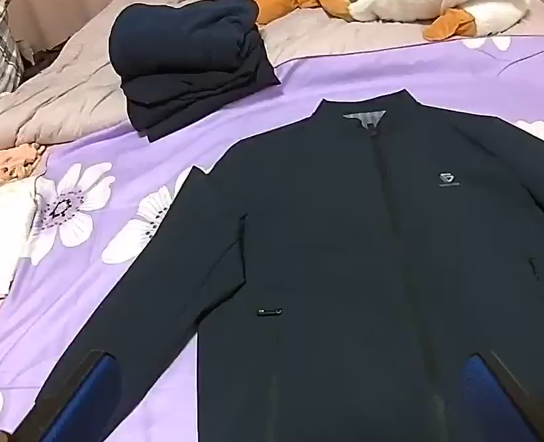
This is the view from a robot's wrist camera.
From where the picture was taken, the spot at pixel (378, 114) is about 67.0 centimetres away.
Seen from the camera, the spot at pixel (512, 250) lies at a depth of 42.8 centimetres.
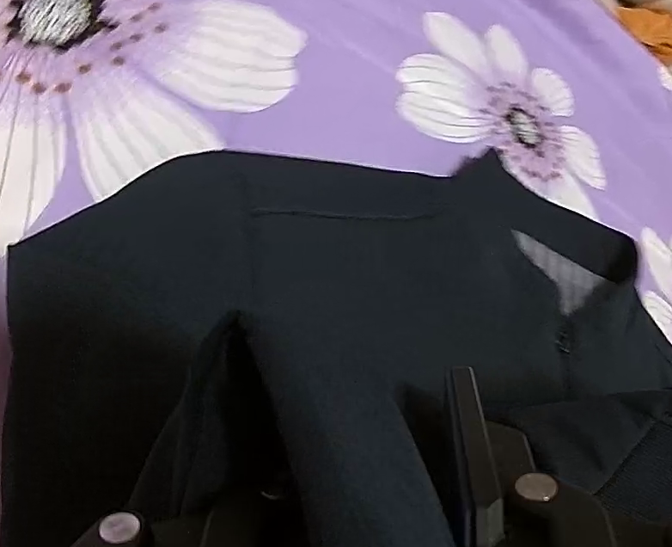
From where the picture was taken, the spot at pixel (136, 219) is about 17.5 centimetres away.
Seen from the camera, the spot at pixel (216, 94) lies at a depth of 22.6 centimetres.
